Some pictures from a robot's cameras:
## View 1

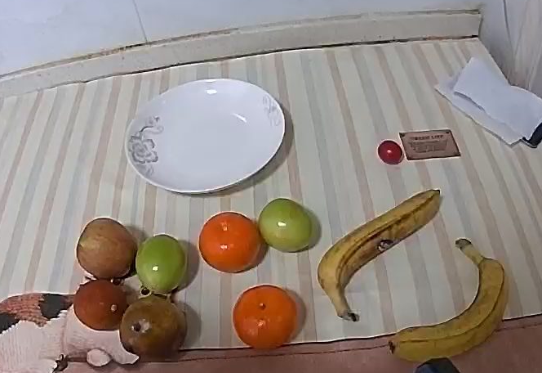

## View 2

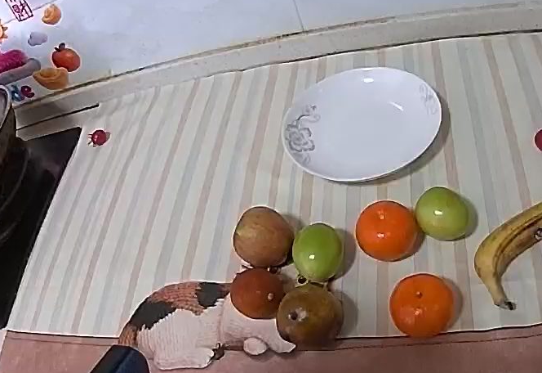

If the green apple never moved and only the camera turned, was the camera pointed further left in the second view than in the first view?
yes
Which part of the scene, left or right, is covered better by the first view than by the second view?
right
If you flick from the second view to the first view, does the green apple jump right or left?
left
